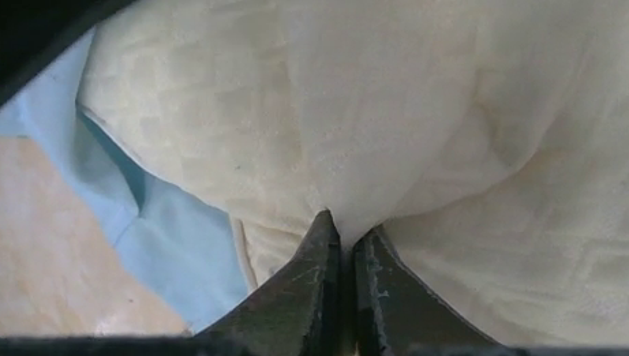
Using depth, how far is pixel column 258, row 98 from pixel column 184, row 79? Roughly is fine. Answer in a sentence. Answer: Pixel column 258, row 98 and pixel column 184, row 79 are 0.03 meters apart.
Give me the range from the camera to pixel column 341, row 165. Roughly is fine. Answer in a sentence. Answer: Pixel column 341, row 165 appears at a camera distance of 0.16 meters.
For this image, is pixel column 184, row 79 less than 0.38 meters away from the camera? Write 1 for yes and 0 for no. Answer: 1
